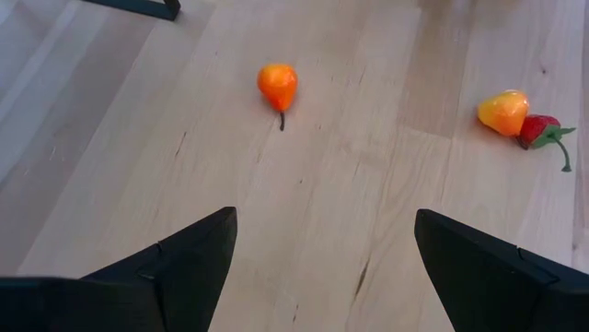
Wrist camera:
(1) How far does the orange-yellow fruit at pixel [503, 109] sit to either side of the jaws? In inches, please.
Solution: Roughly 6 in right for the orange-yellow fruit at pixel [503, 109].
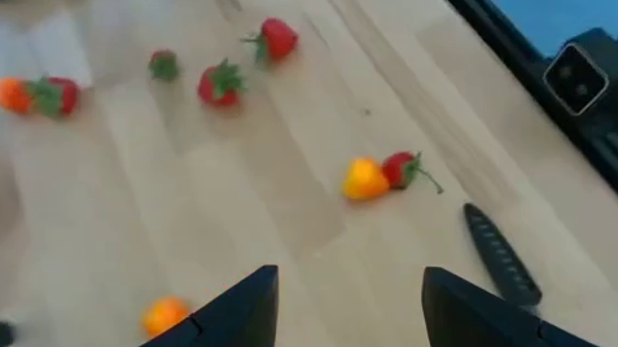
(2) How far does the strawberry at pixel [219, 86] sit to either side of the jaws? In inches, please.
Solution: Roughly 3 in left for the strawberry at pixel [219, 86].
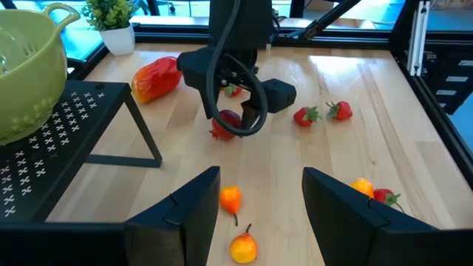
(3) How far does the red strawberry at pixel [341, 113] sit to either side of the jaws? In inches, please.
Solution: Roughly 7 in right for the red strawberry at pixel [341, 113].
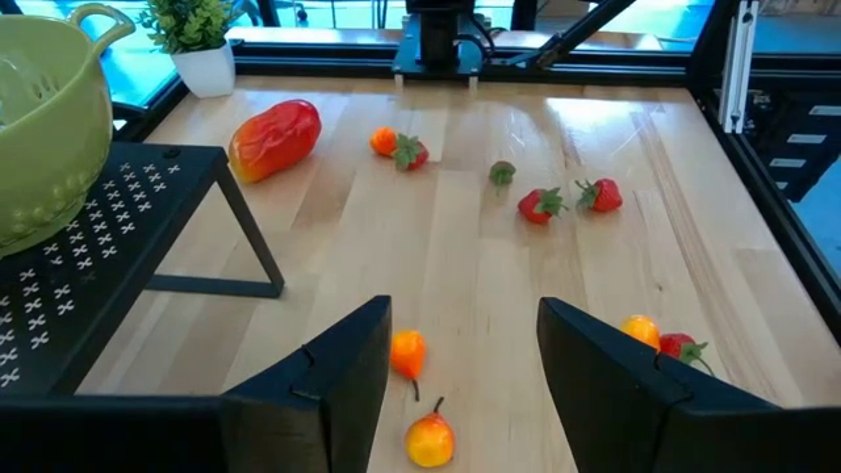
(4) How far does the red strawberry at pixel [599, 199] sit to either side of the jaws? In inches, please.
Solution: Roughly 6 in right for the red strawberry at pixel [599, 199].
